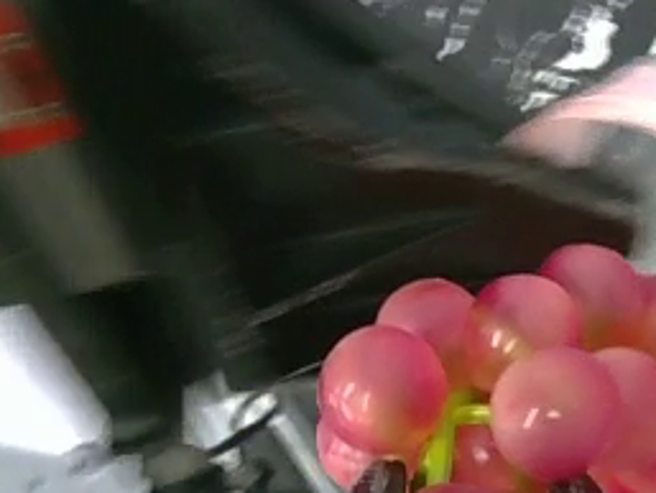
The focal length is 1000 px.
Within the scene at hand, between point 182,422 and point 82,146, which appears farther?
point 182,422

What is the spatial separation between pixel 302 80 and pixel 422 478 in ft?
0.189

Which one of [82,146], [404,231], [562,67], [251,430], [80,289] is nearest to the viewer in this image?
[82,146]

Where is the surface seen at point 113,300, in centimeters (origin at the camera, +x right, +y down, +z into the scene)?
(-3.2, 0.8, 15.8)

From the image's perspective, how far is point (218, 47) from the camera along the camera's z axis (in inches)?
5.06

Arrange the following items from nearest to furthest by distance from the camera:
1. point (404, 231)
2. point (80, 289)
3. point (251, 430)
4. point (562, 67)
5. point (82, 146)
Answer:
1. point (82, 146)
2. point (80, 289)
3. point (404, 231)
4. point (562, 67)
5. point (251, 430)

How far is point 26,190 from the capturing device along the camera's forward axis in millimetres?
127

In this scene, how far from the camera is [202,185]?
0.500ft

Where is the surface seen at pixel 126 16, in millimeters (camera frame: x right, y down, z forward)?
(-22, -26, 122)

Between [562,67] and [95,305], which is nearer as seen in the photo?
[95,305]

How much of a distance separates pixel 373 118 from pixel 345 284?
36 mm

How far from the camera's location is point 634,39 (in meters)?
0.571

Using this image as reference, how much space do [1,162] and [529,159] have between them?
0.087m

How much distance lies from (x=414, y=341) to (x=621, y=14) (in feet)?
1.639

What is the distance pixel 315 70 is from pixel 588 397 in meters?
0.061

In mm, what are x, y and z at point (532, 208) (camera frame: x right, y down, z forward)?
(36, -7, 174)

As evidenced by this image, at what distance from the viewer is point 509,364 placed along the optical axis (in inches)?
5.27

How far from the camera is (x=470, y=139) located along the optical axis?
16.7cm

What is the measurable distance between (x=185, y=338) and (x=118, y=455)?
0.024 m

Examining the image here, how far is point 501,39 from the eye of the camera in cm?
66.8

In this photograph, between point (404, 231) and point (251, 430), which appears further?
point (251, 430)

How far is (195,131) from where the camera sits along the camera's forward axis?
0.472ft

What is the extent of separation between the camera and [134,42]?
0.126m
